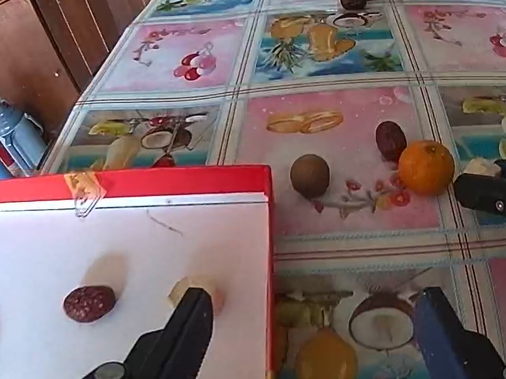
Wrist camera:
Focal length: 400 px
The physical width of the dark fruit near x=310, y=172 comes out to 2 cm.
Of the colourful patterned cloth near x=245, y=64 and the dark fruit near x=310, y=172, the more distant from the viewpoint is the colourful patterned cloth.
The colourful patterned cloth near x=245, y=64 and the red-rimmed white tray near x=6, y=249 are 24 cm apart.
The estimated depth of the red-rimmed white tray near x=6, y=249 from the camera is 20 cm.
